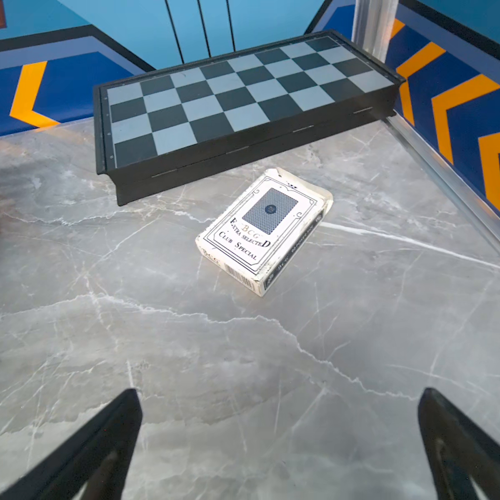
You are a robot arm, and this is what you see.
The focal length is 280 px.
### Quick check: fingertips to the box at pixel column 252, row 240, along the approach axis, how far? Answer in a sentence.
The forward distance from the fingertips along the approach axis to the box at pixel column 252, row 240 is 0.131 metres.

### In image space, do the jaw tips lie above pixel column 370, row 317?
No.

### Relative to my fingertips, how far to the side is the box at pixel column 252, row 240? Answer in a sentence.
Measured left/right from the fingertips, the box at pixel column 252, row 240 sits 0.022 metres to the left.

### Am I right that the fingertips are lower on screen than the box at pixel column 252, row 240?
Yes.

